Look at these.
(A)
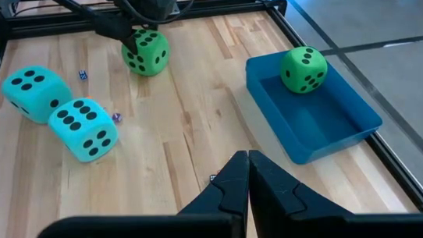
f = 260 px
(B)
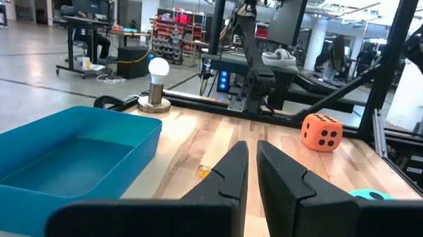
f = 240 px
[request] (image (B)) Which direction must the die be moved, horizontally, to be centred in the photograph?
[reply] left
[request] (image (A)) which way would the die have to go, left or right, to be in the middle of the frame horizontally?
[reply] left
